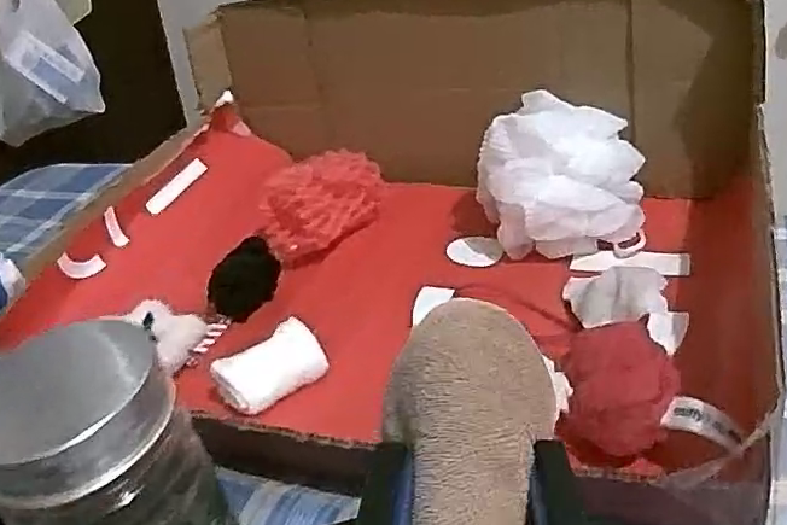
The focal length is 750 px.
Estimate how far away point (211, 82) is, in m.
0.484
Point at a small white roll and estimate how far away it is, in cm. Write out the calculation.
Location: (251, 379)
Opposite edges: (221, 396), (317, 340)
Apparent size = √((317 - 221)² + (396 - 340)²) = 111 px
Physical size ≈ 5.1 cm
Depth = focal length · physical size / apparent size = 750 · 5.1 / 111 = 34.5 cm
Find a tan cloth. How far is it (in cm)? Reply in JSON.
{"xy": [472, 401], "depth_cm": 11.5}
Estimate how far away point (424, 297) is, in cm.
38.7
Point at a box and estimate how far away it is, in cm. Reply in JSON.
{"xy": [398, 74], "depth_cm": 46.4}
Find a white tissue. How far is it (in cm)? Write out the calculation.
Location: (553, 167)
Opposite edges: (478, 173), (635, 173)
Apparent size = 635 - 478 = 157 px
Physical size ≈ 8.6 cm
Depth = focal length · physical size / apparent size = 750 · 8.6 / 157 = 41.1 cm
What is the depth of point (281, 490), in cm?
28.0
